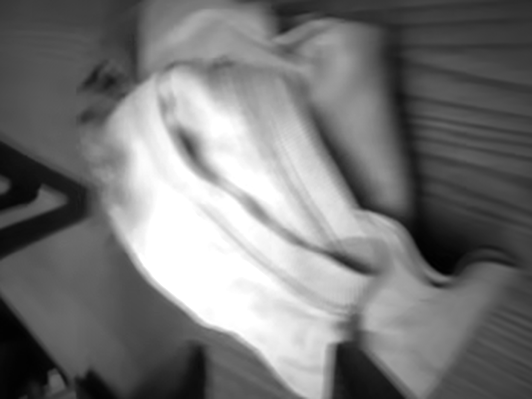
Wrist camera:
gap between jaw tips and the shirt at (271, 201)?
11cm.

